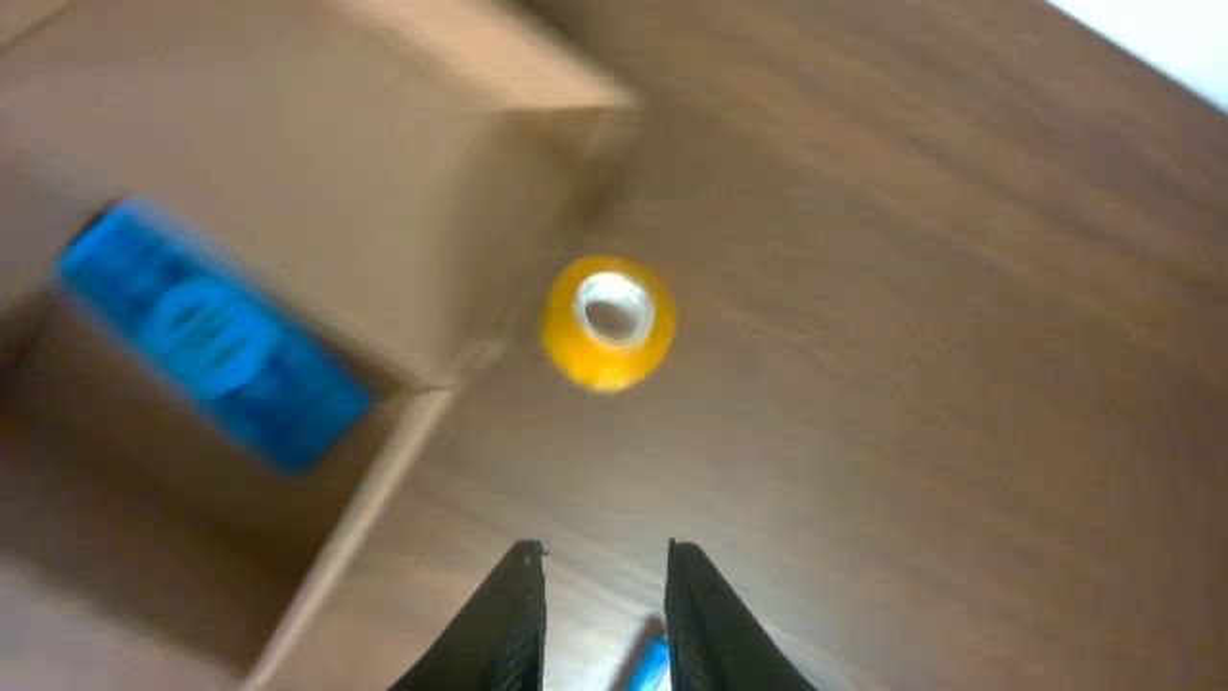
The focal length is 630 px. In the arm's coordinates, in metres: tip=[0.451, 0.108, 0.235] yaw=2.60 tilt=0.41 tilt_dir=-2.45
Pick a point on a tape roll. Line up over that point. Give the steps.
Tape roll: pixel (611, 313)
Going straight down, the gripper lands at: (545, 389)
Gap right in the picture ≈ 0.036 m
Gap up in the picture ≈ 0.041 m
Picture right, in the arm's axes = (cos(yaw), sin(yaw)) = (cos(2.60), sin(2.60)) = (-0.857, 0.516)
Picture up, in the arm's axes = (-sin(yaw), cos(yaw)) = (-0.516, -0.857)
Move = gap right × picture right + gap up × picture up = 0.036 × (-0.857, 0.516) + 0.041 × (-0.516, -0.857) = (-0.052, -0.017) m
Target = tip + move = (0.451, 0.108) + (-0.052, -0.017) = (0.399, 0.091) m
Distance to move = √((-0.052)² + (-0.017)²) = 0.055 m
Lined up before moving (within 0.02 m)? 0.055 ≥ 0.02, so no
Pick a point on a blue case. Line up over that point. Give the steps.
Blue case: pixel (244, 363)
Going straight down, the gripper lands at: (545, 389)
Gap right in the picture ≈ -0.143 m
Gap up in the picture ≈ 0.017 m
Picture right, in the arm's axes = (cos(yaw), sin(yaw)) = (cos(2.60), sin(2.60)) = (-0.857, 0.516)
Picture up, in the arm's axes = (-sin(yaw), cos(yaw)) = (-0.516, -0.857)
Move = gap right × picture right + gap up × picture up = -0.143 × (-0.857, 0.516) + 0.017 × (-0.516, -0.857) = (0.114, -0.088) m
Target = tip + move = (0.451, 0.108) + (0.114, -0.088) = (0.565, 0.020) m
Distance to move = √(0.114² + (-0.088)²) = 0.144 m
Lined up before moving (within 0.02 m)? 0.144 ≥ 0.02, so no
